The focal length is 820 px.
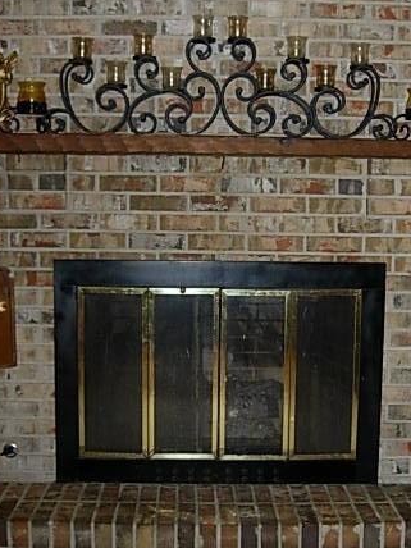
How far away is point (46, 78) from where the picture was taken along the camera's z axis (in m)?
2.89

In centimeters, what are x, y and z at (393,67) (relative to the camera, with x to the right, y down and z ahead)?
(66, -73, 288)

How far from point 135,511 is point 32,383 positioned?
2.00 feet

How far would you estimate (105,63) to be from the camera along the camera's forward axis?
2871mm

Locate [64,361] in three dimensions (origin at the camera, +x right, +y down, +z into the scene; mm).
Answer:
(-512, 320, 2995)

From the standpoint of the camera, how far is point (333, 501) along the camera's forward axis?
112 inches

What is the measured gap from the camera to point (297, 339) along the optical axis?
3.00 metres

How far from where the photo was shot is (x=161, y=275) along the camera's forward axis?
2.95 meters

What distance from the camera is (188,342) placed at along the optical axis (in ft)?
9.87

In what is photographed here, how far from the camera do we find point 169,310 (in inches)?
118

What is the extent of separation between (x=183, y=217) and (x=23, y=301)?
2.14 feet

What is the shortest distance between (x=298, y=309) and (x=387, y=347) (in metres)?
0.35

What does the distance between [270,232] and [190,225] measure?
0.29 m

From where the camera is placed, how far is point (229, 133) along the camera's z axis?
114 inches

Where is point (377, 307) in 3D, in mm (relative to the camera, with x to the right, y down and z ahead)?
(625, 124, 2967)

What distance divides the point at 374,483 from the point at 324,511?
1.07 ft

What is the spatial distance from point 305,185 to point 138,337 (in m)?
0.82

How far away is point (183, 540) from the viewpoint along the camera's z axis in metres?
2.68
